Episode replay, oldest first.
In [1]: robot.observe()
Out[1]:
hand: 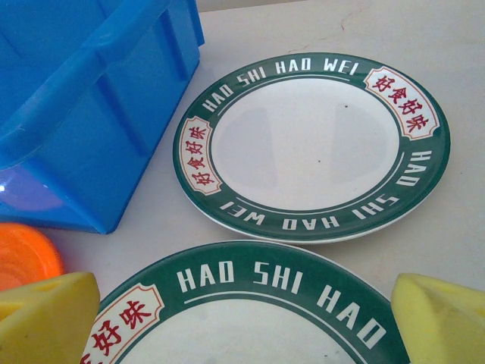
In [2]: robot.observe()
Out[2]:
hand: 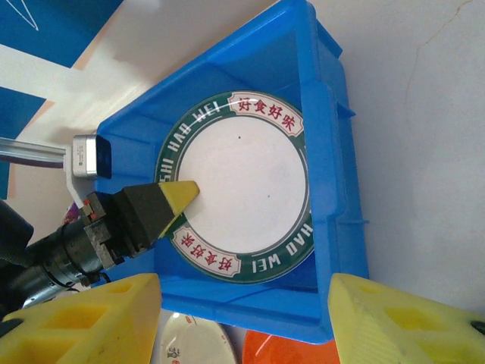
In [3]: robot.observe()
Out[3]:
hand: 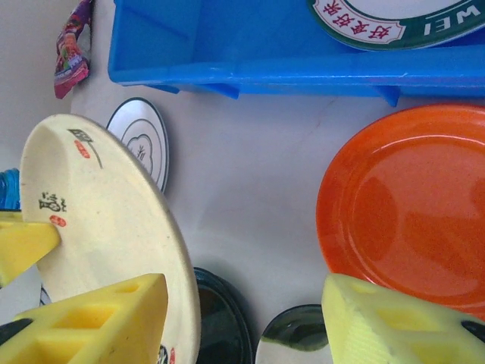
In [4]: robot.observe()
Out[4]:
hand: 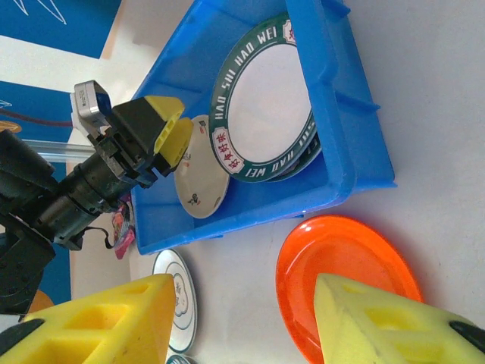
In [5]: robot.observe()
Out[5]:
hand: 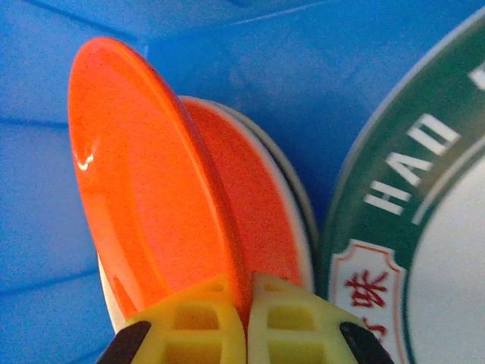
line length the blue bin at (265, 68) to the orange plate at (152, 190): 80 mm
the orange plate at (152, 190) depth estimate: 145 mm
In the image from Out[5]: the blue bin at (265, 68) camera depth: 139 mm
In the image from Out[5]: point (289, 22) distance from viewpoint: 129 mm
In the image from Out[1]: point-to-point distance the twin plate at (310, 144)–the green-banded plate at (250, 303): 116 mm
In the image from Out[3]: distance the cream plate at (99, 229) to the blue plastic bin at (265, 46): 221 mm
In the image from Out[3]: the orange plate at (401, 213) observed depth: 206 mm
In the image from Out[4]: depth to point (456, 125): 207 mm
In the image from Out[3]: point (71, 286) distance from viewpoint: 193 mm
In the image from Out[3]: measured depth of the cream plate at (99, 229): 174 mm
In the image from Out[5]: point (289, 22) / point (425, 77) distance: 71 mm
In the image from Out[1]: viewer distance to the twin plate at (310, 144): 210 mm
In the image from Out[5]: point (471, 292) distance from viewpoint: 81 mm
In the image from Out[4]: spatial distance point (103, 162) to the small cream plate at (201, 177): 183 mm
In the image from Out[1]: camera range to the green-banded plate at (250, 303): 150 mm
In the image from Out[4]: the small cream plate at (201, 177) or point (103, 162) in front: Point (103, 162)
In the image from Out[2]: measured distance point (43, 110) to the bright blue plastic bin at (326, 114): 617 mm
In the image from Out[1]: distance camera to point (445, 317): 71 mm
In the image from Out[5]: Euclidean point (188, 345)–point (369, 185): 67 mm
